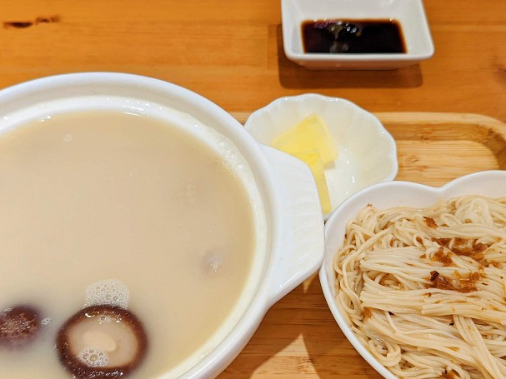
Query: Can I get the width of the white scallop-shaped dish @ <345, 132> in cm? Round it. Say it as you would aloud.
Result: Nine centimetres
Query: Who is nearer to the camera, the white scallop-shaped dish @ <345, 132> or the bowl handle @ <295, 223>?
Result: The bowl handle
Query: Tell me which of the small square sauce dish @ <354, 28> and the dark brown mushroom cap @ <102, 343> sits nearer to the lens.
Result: The dark brown mushroom cap
